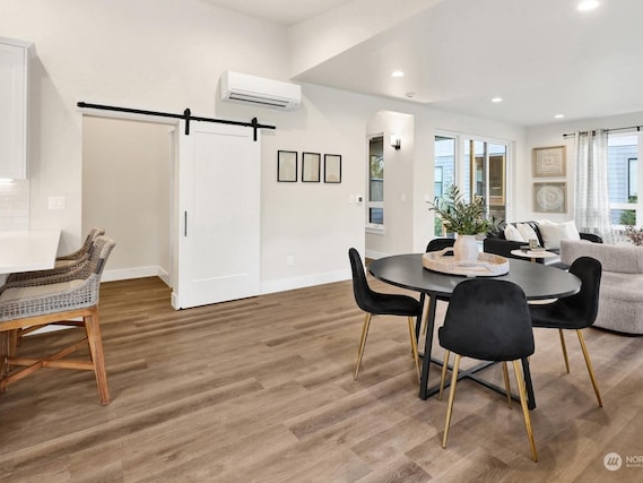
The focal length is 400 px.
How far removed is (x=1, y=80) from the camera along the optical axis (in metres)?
3.09

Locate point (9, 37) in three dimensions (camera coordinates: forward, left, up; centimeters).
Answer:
(321, 243, 159)

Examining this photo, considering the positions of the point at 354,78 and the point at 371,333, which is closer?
the point at 371,333

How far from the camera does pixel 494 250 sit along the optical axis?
214 inches

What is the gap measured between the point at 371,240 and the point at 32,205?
17.2ft

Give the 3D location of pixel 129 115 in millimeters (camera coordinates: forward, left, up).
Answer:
(3909, 1833, 1199)

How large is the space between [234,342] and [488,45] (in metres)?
3.46

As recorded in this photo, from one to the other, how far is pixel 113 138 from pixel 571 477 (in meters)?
6.08

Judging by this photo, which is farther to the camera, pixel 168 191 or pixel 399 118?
pixel 399 118

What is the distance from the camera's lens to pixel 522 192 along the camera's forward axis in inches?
334

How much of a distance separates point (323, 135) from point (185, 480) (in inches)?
170

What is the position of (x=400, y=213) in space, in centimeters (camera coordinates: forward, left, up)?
(688, -135, 48)

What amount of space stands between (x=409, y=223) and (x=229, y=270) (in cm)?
330

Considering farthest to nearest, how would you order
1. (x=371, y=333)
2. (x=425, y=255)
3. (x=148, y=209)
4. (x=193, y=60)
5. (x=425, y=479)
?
(x=148, y=209)
(x=193, y=60)
(x=371, y=333)
(x=425, y=255)
(x=425, y=479)

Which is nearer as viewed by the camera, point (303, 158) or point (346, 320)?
point (346, 320)

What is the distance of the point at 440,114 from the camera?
268 inches

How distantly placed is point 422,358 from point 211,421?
1.52m

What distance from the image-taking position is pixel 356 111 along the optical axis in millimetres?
5540

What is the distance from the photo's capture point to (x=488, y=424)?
2.11m

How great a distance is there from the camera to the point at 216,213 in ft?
14.6

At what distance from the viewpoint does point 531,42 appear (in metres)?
3.55

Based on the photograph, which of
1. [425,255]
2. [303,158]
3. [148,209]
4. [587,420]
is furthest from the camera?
[148,209]

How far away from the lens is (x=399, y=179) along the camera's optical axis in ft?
22.6
